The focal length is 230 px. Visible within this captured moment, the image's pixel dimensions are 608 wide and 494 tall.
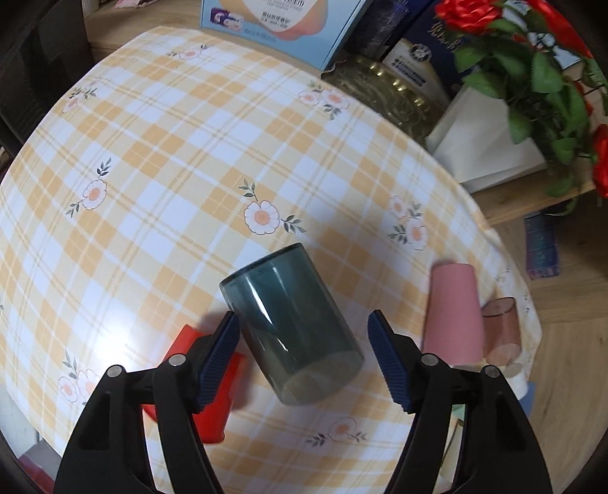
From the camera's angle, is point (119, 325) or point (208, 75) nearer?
point (119, 325)

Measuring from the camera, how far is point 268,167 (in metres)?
0.210

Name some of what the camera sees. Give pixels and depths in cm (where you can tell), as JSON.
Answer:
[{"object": "smoky teal cup", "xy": [290, 328], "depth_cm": 11.5}, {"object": "pink cup", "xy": [452, 311], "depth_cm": 19.7}, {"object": "brown-tinted clear cup", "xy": [501, 326]}, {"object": "red cup", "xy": [218, 410], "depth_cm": 10.9}]

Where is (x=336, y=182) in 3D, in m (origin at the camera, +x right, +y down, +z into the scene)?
(0.034, -0.072, 0.231)

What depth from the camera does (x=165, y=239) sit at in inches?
6.64

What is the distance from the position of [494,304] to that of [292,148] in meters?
0.372

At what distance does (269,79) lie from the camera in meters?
0.234

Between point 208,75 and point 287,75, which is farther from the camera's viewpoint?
point 287,75

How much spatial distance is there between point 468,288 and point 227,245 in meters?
0.239

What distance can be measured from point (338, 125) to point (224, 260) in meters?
0.202

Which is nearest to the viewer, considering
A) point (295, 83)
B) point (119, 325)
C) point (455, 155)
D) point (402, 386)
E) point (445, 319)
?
point (402, 386)

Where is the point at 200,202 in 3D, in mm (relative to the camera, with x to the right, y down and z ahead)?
(-87, -43, 184)

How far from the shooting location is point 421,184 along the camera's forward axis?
0.896ft

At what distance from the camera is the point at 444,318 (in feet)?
0.657

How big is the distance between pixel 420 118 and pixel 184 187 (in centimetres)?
43.2

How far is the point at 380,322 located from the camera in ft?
0.301

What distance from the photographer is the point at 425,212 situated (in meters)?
0.268

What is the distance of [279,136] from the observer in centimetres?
22.0
